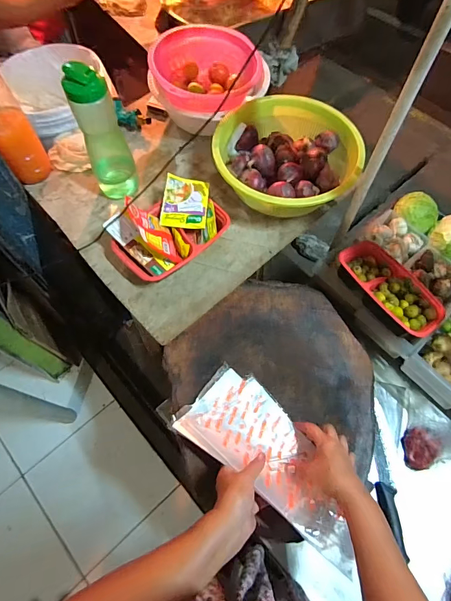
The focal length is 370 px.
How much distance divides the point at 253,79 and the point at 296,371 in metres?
0.630

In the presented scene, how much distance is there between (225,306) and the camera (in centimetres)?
73.4

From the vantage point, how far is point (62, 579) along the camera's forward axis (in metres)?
1.150

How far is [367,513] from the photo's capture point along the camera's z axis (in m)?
0.468

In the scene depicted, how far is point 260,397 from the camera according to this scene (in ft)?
2.131

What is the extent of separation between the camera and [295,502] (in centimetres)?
52.4

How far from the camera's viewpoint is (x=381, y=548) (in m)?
0.441

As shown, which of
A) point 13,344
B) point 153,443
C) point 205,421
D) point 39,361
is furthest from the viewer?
point 153,443

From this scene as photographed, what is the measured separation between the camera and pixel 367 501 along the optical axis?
48.0 cm

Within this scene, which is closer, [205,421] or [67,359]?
[205,421]

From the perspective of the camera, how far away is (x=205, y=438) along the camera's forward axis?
0.591 m

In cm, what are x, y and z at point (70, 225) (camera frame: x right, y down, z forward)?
(-32.3, -15.7, 76.4)

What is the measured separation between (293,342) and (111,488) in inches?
37.31

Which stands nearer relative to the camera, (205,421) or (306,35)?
(205,421)

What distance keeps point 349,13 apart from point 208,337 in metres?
1.066

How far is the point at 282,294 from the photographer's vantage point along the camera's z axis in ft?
2.456

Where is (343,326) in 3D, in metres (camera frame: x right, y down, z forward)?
(0.231, 0.052, 0.721)

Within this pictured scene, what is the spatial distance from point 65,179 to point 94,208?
11.4cm

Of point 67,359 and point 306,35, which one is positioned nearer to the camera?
point 306,35

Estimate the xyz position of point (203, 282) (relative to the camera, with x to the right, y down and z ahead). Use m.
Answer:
(-0.043, -0.034, 0.706)

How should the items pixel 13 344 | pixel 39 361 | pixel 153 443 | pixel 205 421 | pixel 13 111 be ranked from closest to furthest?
pixel 205 421
pixel 13 111
pixel 13 344
pixel 39 361
pixel 153 443

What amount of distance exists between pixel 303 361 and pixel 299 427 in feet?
0.421

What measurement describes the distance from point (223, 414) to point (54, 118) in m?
0.810
